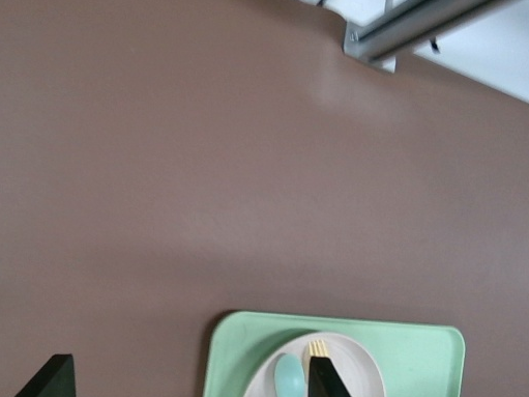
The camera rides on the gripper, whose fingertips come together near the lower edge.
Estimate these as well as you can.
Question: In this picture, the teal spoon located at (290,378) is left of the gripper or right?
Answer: Right.

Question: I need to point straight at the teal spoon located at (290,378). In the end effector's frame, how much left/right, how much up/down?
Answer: 9cm to the right and 12cm down.

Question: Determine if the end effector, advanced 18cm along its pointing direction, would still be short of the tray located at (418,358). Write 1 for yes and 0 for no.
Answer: 1

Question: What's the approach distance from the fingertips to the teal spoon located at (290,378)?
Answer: 25cm.

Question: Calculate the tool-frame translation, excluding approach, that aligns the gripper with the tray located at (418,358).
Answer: 27cm to the right and 13cm down.

